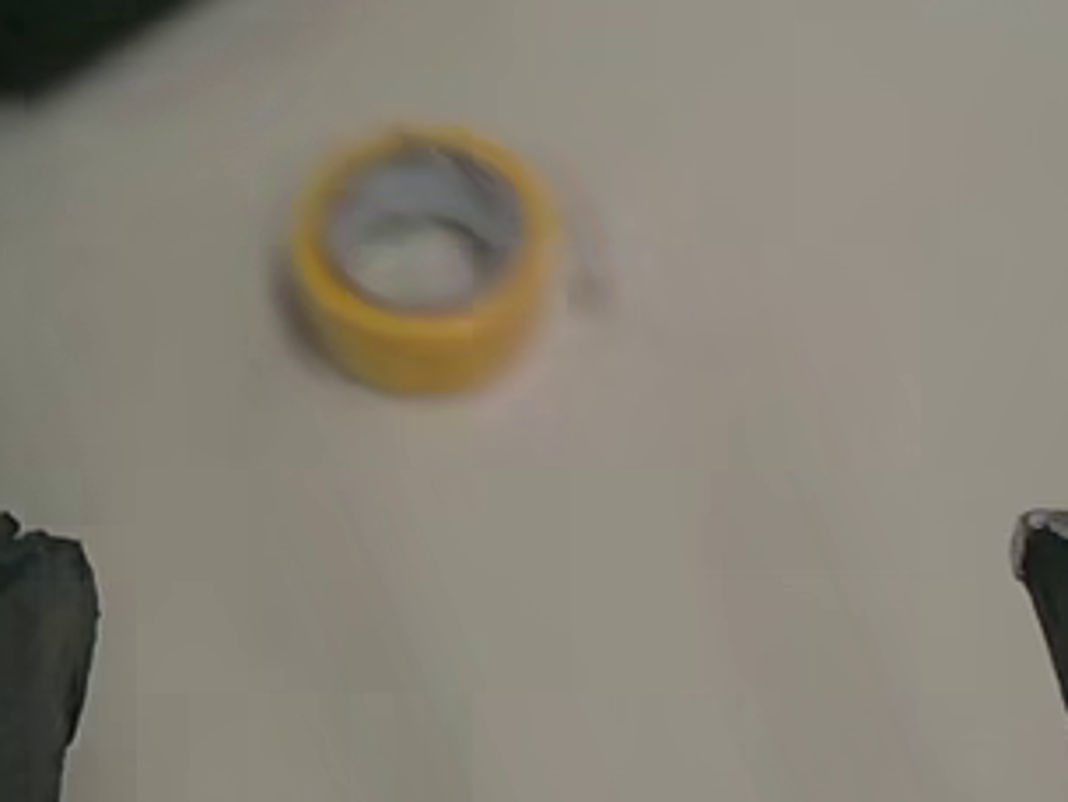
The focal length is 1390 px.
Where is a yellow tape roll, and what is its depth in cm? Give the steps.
Pixel: (414, 176)
Endpoints: (292, 262), (558, 262)
Apparent size = 558 - 292 = 266 px
Real size ≈ 4.5 cm
Depth = focal length · real size / apparent size = 1390 · 4.5 / 266 = 23.5 cm
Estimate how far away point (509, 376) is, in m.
0.24
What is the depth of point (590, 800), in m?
0.20
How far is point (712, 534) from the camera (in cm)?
22.2
